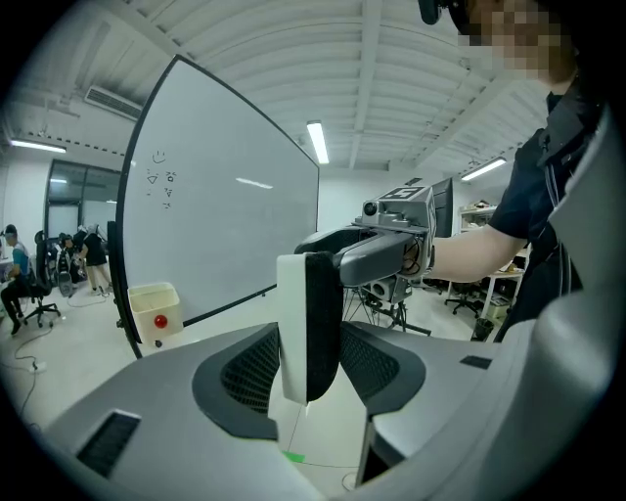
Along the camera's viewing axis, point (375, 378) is 6.3 centimeters out.
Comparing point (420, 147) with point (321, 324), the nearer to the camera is point (321, 324).
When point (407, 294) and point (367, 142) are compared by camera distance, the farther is point (367, 142).
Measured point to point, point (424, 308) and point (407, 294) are 309.1 centimeters apart.
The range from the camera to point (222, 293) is 48.9 centimeters.
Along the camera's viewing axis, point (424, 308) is 225.5 centimeters out.
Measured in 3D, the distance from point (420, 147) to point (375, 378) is 370.4 centimeters.
